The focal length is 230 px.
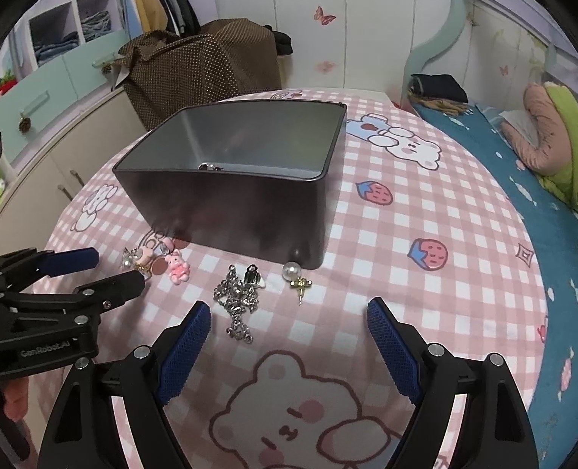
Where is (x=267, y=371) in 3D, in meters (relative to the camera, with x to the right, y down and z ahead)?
(-0.011, 0.071, 0.107)

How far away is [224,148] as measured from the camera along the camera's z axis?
204 millimetres

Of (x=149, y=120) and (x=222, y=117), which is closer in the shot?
(x=222, y=117)

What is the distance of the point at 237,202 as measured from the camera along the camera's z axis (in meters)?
0.112

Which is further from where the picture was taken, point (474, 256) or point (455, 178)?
point (455, 178)

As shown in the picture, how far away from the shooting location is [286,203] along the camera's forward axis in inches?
4.04

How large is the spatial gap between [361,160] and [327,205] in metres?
0.121

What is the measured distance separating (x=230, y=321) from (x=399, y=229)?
0.425 feet

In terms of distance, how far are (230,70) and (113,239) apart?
27.67 inches

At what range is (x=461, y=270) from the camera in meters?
0.129

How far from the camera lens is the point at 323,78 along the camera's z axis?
123.0 centimetres

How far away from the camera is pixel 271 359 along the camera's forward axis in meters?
0.111

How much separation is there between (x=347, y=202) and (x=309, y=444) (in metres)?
0.163

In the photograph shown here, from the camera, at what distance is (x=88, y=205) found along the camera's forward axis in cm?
22.0

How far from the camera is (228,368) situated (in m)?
0.108

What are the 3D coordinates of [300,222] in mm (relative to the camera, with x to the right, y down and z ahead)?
(6, -6, 110)

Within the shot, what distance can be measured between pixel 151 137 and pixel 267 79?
945 millimetres

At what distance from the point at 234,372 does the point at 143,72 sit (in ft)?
3.357

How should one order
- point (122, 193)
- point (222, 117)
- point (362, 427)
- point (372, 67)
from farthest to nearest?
point (372, 67)
point (122, 193)
point (222, 117)
point (362, 427)

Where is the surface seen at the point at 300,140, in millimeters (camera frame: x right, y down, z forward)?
(9, -75, 176)

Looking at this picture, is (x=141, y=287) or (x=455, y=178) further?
(x=455, y=178)

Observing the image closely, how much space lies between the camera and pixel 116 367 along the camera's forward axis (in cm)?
5.9

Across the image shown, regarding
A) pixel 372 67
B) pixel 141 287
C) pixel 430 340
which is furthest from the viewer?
pixel 372 67
